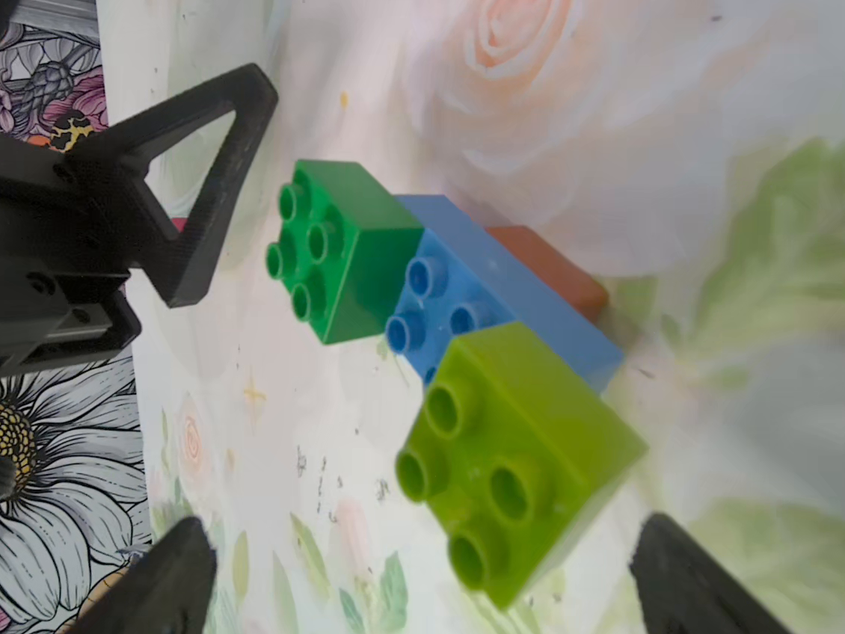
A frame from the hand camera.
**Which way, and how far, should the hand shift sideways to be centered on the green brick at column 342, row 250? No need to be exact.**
2 cm left.

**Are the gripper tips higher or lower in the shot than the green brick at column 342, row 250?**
Lower.

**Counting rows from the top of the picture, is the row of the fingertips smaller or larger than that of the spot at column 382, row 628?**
Smaller.

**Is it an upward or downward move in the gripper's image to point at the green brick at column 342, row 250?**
Up.

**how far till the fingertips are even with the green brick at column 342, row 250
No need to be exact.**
4 cm.

